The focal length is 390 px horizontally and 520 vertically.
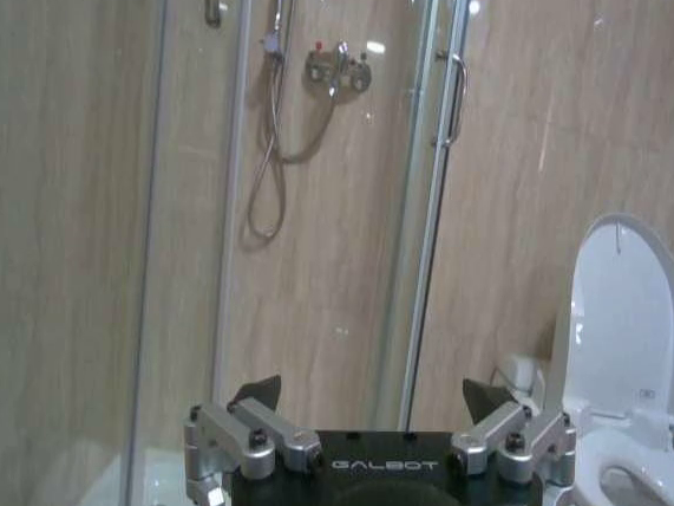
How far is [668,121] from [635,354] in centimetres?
71.2

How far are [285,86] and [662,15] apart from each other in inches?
52.36

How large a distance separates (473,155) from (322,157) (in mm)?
520

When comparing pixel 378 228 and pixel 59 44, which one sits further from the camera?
pixel 378 228

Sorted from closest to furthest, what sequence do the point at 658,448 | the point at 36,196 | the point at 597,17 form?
1. the point at 36,196
2. the point at 658,448
3. the point at 597,17

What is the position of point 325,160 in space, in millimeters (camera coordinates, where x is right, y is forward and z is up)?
(-34, 1278, 229)

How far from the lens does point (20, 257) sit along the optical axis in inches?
31.05

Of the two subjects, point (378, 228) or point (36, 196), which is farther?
point (378, 228)

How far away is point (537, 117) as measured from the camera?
4.313 ft

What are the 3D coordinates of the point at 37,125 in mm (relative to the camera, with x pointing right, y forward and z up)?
(-593, 794, 189)

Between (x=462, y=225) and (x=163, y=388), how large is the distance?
109.3 cm

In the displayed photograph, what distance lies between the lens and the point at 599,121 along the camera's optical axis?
1326 mm

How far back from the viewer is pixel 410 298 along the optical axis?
929mm

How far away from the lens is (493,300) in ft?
4.41

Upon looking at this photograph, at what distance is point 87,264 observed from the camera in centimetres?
101.3

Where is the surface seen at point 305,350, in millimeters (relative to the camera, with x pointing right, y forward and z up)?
(-103, 1316, -248)

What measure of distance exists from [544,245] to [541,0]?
629 millimetres

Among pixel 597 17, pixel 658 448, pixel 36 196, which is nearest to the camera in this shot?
pixel 36 196

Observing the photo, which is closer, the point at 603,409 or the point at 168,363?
the point at 603,409

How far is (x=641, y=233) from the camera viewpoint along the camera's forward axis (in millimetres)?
1117

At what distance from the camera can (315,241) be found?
129.4cm

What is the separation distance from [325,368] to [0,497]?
0.83 m

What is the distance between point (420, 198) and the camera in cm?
91.7
